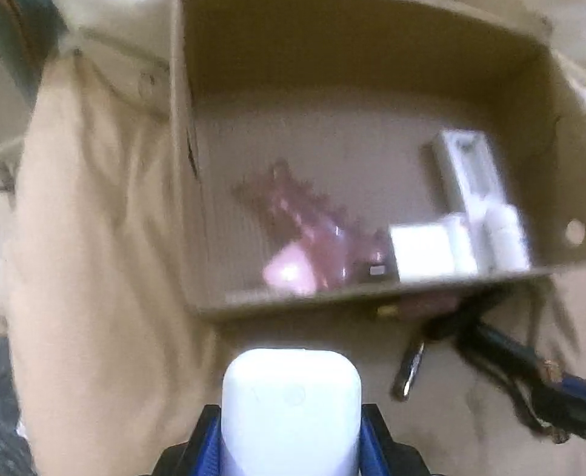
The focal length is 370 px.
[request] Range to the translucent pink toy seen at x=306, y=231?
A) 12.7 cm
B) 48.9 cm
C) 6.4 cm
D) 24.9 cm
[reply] D) 24.9 cm
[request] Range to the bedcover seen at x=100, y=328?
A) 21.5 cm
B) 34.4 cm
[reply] A) 21.5 cm
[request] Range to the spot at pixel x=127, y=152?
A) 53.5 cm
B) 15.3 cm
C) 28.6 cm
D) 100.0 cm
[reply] C) 28.6 cm
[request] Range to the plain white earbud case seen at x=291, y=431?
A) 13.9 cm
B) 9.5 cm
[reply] B) 9.5 cm
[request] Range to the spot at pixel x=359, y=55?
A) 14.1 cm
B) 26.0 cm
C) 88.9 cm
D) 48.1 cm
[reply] B) 26.0 cm
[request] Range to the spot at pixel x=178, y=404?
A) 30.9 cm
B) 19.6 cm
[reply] B) 19.6 cm
